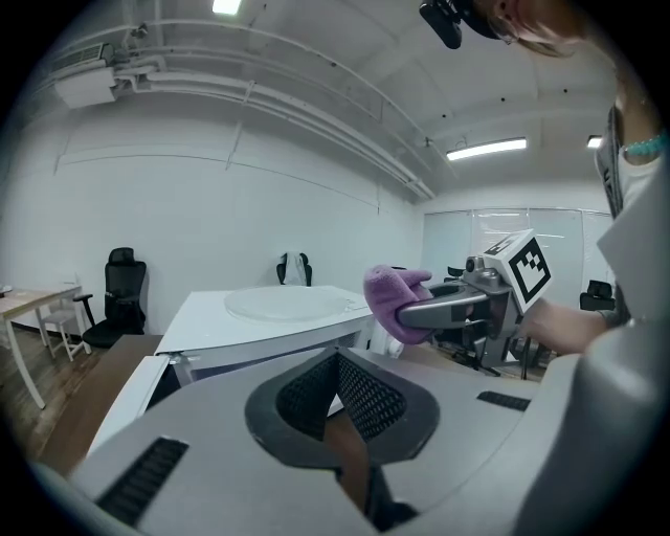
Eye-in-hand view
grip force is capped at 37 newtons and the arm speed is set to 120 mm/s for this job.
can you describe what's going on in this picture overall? it's a fisheye view of a bright, white-walled room with tables, office chairs and pipes running along the ceiling. on the right, a person leans in beside a gripper that has a black and white marker on it and is holding something soft and purple. a white table stands in the middle of the room.
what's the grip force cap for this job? the grip force is capped at 37 newtons.
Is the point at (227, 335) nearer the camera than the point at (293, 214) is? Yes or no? Yes
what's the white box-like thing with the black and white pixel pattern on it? it's a marker block with a square fiducial tag, attached to the gripper.
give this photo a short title gripper work in a white office
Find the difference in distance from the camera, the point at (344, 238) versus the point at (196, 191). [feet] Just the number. 3.8
